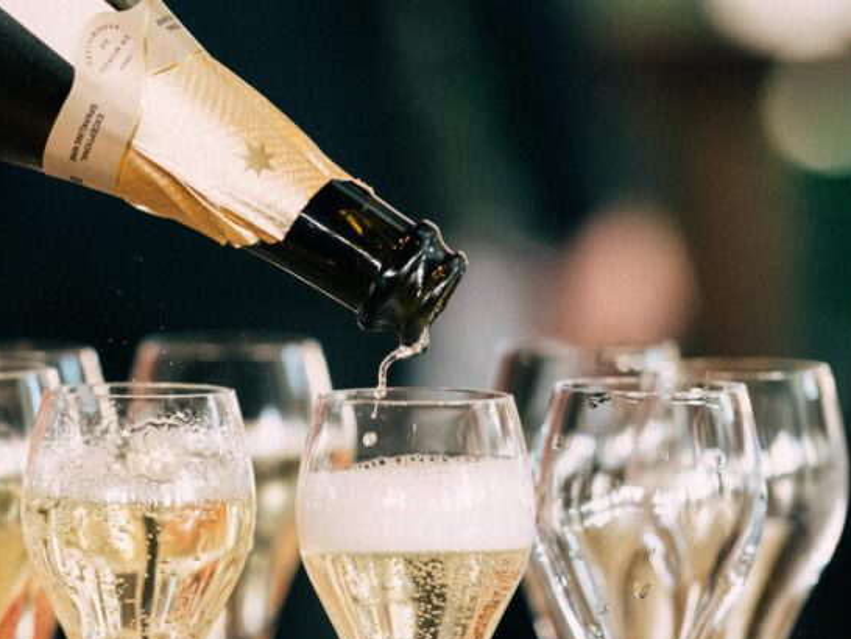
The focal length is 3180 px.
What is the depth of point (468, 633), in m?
0.863
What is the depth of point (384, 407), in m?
0.850
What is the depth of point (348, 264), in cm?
87.8
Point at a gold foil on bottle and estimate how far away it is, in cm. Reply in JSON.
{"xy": [218, 155], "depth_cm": 87.6}
